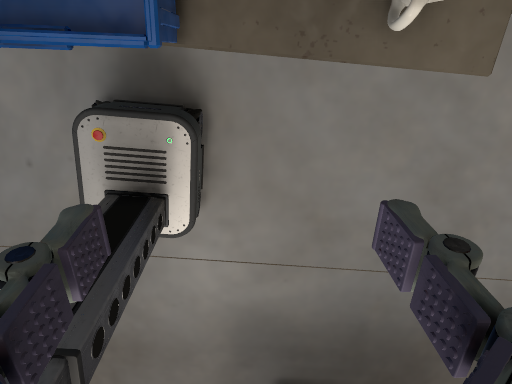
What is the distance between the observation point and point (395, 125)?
1404 mm

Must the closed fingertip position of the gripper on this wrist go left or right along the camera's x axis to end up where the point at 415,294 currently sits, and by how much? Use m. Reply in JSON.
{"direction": "right", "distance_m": 0.056}

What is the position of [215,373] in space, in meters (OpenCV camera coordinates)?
(-0.223, 0.998, 1.920)

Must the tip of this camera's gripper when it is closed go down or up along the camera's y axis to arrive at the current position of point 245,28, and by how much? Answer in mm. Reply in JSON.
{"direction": "up", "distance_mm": 229}

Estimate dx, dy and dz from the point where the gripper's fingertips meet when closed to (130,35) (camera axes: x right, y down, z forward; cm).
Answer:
(-11.9, -16.8, 20.6)

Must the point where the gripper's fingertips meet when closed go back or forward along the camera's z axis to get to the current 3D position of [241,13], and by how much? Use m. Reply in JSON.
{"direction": "forward", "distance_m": 0.316}

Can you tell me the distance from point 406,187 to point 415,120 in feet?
0.95

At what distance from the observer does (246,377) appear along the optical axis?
1936mm

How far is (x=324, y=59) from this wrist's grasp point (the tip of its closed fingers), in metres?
0.41

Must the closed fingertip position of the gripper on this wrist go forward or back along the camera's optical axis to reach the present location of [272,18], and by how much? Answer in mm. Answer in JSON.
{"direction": "forward", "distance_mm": 318}

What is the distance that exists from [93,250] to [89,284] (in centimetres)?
1.2

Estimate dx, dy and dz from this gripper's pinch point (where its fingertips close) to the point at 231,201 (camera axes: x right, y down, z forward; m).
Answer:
(-0.102, 0.028, 1.383)

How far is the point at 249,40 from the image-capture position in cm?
46.7

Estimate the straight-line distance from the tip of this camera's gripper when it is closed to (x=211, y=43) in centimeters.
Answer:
39.5

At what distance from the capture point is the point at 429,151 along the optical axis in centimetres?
144.8

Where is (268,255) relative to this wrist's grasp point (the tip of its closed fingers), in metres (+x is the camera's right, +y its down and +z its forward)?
(0.063, 0.283, 1.492)

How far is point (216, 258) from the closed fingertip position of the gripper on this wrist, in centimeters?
153.4

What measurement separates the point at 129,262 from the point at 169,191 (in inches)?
15.90

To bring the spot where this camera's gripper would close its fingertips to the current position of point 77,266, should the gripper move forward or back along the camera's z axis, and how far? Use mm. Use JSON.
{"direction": "back", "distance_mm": 26}

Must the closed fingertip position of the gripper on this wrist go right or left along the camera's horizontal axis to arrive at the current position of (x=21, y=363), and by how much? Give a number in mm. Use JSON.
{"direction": "left", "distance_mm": 52}
